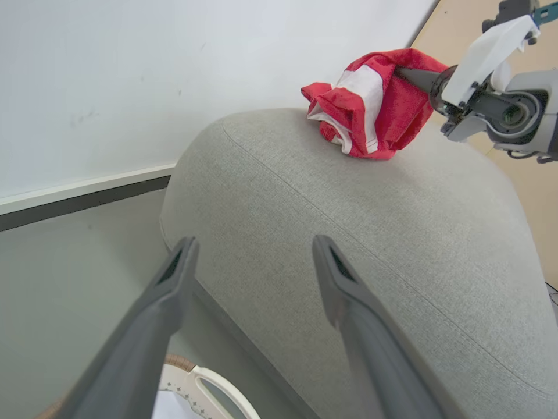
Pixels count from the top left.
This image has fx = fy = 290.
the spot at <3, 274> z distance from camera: 16 inches
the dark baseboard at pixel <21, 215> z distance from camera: 18 inches
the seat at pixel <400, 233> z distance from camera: 13 inches
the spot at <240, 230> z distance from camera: 14 inches
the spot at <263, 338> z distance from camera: 15 inches
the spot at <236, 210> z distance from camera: 14 inches
